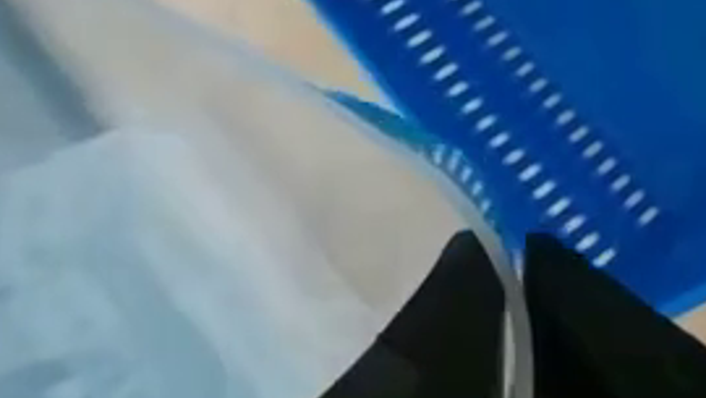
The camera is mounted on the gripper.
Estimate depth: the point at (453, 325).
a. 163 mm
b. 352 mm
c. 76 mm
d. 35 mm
c. 76 mm
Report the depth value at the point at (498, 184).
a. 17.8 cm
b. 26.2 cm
b. 26.2 cm
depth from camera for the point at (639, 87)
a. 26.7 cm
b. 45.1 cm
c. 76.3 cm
a. 26.7 cm
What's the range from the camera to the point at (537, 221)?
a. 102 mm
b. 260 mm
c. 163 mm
b. 260 mm
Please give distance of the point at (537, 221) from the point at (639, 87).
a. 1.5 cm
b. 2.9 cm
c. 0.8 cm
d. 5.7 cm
d. 5.7 cm
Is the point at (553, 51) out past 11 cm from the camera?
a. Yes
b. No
a. Yes
